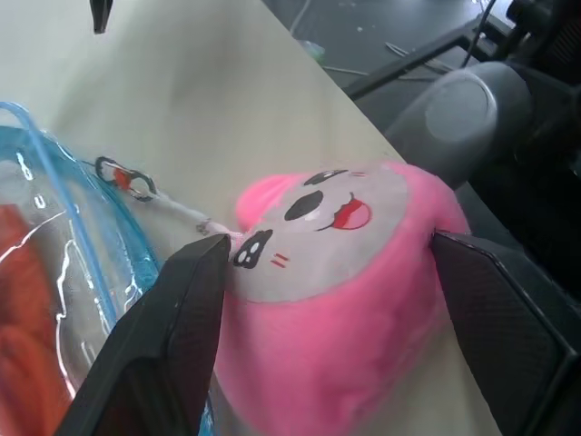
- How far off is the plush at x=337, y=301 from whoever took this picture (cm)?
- Approximately 8.0 centimetres.
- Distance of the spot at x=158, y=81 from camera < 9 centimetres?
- No.
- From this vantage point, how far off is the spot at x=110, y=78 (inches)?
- Around 8.7 inches.
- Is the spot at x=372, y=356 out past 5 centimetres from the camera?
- Yes.
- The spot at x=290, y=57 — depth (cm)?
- It's roughly 21.1 centimetres from the lens.
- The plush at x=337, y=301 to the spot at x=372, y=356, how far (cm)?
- About 1.7 centimetres.
